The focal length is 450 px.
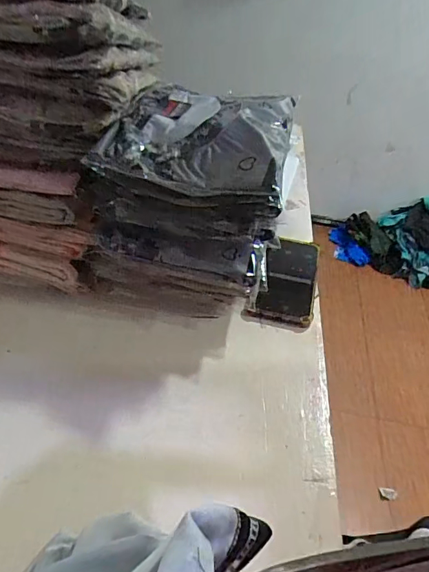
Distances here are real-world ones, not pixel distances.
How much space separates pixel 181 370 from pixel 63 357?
125 millimetres

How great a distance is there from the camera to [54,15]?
0.37m

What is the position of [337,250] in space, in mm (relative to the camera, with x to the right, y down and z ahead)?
(584, -170, 2121)

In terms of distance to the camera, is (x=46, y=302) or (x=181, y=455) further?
(x=46, y=302)

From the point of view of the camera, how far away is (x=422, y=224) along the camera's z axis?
6.648 feet

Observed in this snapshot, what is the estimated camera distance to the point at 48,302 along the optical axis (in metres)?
0.52

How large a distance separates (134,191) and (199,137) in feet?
0.29

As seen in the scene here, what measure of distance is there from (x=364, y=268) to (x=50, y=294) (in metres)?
1.78

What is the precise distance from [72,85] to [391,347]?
1.62 metres

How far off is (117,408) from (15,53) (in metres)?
0.34

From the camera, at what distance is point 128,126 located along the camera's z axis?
449 mm

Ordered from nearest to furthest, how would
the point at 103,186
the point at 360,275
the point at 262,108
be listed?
the point at 103,186 < the point at 262,108 < the point at 360,275

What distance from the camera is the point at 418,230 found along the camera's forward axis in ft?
6.63

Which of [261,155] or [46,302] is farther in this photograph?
[46,302]

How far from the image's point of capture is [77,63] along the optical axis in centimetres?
39.5

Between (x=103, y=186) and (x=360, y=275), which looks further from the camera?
(x=360, y=275)

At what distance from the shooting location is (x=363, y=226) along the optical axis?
209.3cm

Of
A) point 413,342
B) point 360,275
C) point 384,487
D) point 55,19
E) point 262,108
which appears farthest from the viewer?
point 360,275

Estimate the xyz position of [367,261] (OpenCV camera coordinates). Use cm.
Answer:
(70.8, -11.2, 206.8)

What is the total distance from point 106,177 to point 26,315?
0.19 meters

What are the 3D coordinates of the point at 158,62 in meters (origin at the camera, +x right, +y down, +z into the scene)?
(-0.074, -0.296, 0.590)

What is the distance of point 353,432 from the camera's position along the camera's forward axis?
1447 mm

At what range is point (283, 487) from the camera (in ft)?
1.28
